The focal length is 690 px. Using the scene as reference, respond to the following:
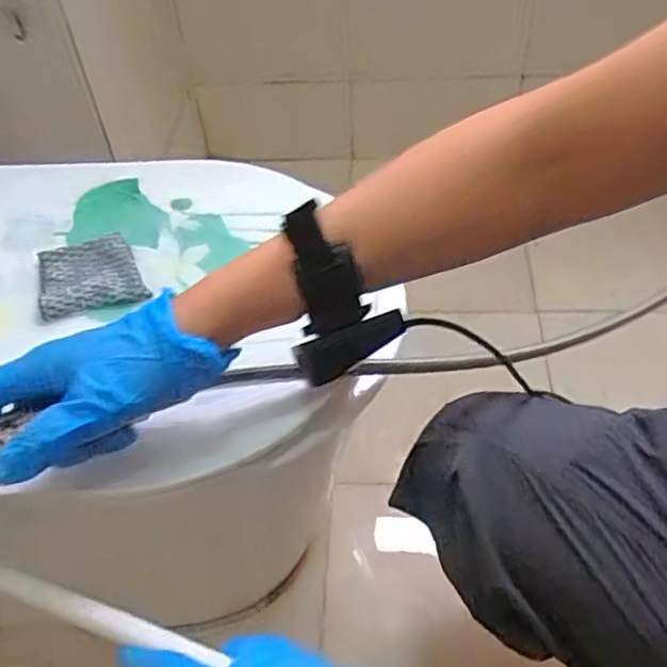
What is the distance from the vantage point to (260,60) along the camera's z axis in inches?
51.73

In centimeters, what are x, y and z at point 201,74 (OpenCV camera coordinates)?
(-24.6, -48.6, 128.4)

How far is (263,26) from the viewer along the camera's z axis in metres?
1.247

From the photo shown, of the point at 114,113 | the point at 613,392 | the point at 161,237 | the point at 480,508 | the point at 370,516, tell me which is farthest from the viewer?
the point at 114,113

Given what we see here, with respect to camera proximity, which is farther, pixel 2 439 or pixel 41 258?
pixel 41 258

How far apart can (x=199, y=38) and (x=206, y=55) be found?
0.132 ft

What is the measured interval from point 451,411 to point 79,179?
0.423 metres

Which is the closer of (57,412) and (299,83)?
(57,412)

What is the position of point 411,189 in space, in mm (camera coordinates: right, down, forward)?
(45, -82, 390)

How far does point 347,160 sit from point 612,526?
3.528 feet

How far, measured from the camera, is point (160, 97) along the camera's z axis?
4.221 ft

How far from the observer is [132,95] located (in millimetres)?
1250

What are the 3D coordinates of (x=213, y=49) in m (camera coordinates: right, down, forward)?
(-0.216, -0.513, 1.238)

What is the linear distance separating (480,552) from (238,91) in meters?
1.091

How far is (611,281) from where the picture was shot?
1.099m

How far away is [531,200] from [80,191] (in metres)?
0.461

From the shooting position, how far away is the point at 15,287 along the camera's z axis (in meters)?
0.575

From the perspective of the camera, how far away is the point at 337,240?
395 millimetres

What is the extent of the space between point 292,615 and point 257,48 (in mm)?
995

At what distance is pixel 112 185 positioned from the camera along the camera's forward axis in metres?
0.662

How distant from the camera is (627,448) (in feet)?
1.683

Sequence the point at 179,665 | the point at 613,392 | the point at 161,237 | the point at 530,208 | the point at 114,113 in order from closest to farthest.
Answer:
the point at 179,665
the point at 530,208
the point at 161,237
the point at 613,392
the point at 114,113
